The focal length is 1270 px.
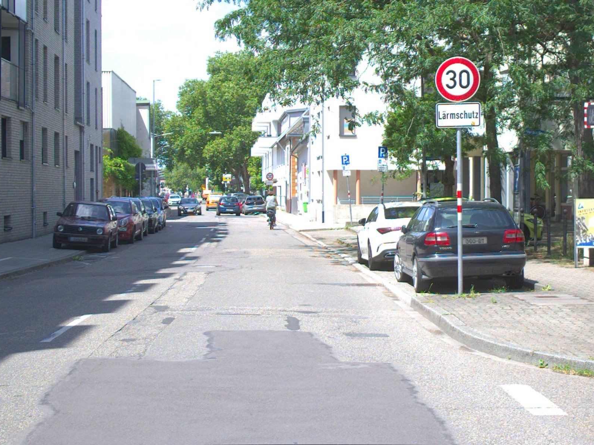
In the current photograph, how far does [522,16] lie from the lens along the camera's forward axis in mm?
25937

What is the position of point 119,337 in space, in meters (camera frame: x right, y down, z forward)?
(-1.89, 1.22, 13.61)

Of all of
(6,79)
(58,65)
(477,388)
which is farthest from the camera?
(58,65)

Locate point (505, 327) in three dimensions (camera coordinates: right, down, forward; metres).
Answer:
(2.32, 1.16, 14.16)

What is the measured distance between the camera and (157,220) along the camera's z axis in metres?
45.4

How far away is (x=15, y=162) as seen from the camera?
3793 centimetres

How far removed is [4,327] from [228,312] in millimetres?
2971

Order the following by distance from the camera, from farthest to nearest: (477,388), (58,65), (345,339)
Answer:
(58,65), (345,339), (477,388)

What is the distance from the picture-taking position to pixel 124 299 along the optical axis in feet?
61.1

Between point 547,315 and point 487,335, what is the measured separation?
75.4 inches

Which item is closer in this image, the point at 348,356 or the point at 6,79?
the point at 348,356

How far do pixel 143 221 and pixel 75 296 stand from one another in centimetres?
2263

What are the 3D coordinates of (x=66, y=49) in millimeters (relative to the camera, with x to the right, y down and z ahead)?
(-8508, -6337, 46963)

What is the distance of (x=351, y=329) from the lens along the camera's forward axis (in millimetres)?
14540

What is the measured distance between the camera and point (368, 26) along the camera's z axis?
85.1 ft

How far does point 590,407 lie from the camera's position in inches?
367

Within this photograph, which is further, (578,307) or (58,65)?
(58,65)

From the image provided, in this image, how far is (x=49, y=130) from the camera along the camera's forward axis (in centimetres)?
4318

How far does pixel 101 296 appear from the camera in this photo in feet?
64.8

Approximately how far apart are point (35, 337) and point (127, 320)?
5.74 ft

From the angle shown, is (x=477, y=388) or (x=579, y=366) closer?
(x=477, y=388)

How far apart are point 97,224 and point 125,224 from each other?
4.00ft

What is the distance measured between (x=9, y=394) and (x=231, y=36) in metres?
26.8
